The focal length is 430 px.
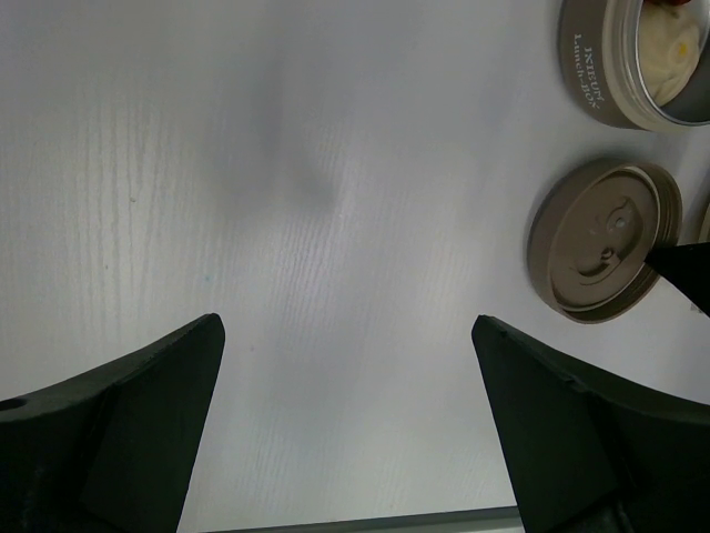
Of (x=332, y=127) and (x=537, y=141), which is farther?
(x=537, y=141)

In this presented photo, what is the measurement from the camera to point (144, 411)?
0.093m

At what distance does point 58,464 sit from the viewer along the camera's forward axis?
0.218 ft

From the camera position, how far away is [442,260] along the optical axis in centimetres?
28.5

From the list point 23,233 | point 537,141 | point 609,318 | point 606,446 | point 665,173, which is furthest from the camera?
point 609,318

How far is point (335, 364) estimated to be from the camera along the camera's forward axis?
290 millimetres

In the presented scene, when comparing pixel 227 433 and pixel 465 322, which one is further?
pixel 465 322

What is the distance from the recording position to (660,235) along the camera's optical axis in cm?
31.9

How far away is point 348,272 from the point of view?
0.270m

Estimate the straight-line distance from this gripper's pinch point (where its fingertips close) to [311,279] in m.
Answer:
0.119

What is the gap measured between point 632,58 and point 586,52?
1.01 inches

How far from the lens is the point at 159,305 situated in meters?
0.244

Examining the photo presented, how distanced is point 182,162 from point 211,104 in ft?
0.108

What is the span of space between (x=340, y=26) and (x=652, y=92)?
0.589 feet

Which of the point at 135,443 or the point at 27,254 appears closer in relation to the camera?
the point at 135,443

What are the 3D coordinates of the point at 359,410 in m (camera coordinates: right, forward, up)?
(0.002, 0.309, -0.100)

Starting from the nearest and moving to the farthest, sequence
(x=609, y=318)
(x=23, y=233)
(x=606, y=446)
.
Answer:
(x=606, y=446), (x=23, y=233), (x=609, y=318)

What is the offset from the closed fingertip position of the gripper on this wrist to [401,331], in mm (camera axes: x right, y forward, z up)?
(32, 147, -22)

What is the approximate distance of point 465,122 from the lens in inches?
10.12

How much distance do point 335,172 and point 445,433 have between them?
0.223 m

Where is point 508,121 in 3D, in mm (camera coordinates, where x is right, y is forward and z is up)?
(93, 264, 91)

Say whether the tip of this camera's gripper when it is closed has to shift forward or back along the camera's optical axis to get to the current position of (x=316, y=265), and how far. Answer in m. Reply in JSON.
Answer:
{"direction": "forward", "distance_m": 0.113}

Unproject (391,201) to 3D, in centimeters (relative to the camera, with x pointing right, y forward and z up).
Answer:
(2.1, 26.1, 4.2)

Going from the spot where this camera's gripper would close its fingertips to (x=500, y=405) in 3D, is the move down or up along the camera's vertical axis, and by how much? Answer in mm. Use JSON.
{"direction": "down", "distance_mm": 20}

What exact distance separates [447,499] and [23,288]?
13.56 inches

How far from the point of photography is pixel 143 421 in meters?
0.093

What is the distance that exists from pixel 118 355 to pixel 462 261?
219 millimetres
